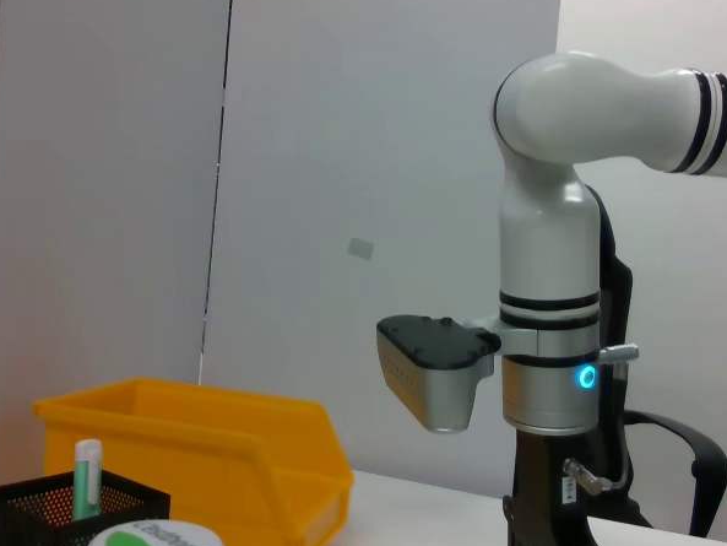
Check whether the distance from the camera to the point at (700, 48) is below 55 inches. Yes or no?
No
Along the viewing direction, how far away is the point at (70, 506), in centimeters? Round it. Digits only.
44
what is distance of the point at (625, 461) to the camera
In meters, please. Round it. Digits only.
1.77
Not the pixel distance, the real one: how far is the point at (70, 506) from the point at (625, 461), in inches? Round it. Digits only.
62
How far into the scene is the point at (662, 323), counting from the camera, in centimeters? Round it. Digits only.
252
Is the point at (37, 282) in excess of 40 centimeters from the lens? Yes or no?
Yes
